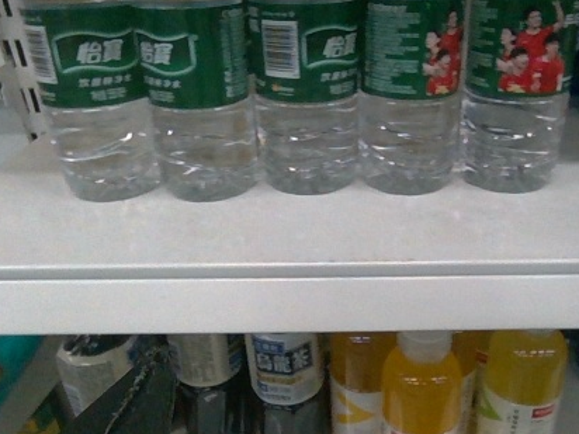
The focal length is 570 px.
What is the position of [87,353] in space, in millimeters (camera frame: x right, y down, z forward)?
(-151, 103, 438)

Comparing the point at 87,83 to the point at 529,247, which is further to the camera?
the point at 87,83

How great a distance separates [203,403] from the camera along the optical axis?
19.91 inches

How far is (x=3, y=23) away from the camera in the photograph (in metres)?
0.61

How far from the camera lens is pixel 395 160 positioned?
351 millimetres

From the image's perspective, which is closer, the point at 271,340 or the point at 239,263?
the point at 239,263

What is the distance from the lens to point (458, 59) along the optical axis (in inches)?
12.80

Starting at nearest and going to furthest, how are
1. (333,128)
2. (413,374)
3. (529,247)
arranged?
(529,247)
(333,128)
(413,374)

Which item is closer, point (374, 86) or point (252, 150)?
point (374, 86)

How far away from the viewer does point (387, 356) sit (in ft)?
1.50

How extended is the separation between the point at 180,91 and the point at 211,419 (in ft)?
1.03

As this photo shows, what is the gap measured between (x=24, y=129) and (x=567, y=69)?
0.56 metres

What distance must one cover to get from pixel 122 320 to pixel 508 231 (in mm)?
214

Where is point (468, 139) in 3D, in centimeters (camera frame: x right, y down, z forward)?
(11.3, -4.9, 35.1)

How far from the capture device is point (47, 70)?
0.34 meters

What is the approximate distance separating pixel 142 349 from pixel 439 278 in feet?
0.91

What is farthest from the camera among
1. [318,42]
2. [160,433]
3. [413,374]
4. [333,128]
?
[413,374]

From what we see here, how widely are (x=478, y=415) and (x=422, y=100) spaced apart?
31.0cm

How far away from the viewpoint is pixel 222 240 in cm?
32.0

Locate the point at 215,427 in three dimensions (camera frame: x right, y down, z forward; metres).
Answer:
(-0.068, 0.195, 0.520)

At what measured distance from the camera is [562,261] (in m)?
0.28

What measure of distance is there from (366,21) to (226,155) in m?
0.11

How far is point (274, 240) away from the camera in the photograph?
1.036 ft
